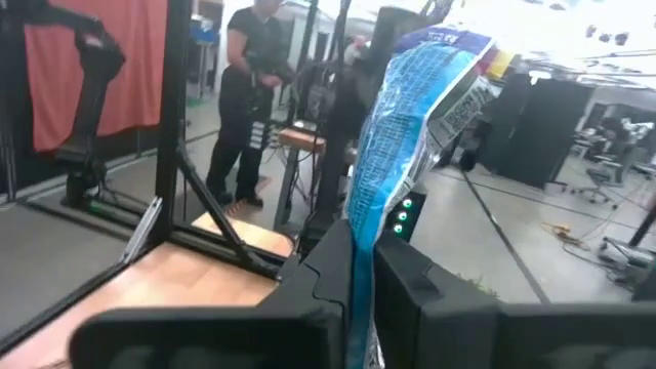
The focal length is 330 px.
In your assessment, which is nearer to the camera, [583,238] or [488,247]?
[488,247]

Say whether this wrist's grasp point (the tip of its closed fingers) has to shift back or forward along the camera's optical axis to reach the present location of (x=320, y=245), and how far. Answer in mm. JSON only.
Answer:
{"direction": "back", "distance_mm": 25}

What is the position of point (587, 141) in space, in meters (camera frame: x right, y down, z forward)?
(3.422, -0.533, 4.311)

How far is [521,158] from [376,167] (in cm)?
531.2

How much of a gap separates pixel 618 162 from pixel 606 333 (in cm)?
555.9

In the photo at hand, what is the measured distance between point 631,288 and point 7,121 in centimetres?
503.2

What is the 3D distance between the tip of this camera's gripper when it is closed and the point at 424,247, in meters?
2.95

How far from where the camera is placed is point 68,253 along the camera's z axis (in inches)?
73.02

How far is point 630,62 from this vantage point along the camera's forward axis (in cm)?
392.4

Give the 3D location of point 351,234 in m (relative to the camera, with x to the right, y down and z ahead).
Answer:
(0.006, 0.015, 0.093)

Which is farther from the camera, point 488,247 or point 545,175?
point 545,175

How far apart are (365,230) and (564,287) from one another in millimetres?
3494

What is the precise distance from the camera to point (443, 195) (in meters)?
4.41

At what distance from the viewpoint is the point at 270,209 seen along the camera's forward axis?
2753mm

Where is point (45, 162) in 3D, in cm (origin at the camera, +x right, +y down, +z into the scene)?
(-190.5, -13.4, 220.7)

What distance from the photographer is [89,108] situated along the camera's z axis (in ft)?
2.33

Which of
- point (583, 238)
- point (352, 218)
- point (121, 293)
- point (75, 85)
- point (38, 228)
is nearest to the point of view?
point (352, 218)

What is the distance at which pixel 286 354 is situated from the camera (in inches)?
1.38

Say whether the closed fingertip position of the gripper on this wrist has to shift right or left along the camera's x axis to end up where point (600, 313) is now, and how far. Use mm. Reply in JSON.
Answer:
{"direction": "right", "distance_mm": 18}

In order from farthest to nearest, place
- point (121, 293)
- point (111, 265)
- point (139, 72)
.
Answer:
1. point (139, 72)
2. point (111, 265)
3. point (121, 293)

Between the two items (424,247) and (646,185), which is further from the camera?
(646,185)

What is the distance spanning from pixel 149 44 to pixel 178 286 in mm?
2798

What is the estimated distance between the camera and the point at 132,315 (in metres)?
0.04

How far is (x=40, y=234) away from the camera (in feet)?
6.41

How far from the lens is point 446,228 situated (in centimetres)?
341.6

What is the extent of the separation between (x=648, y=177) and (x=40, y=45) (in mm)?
5995

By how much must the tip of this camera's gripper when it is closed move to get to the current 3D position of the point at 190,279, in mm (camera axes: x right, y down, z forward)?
(-302, 186, 586)
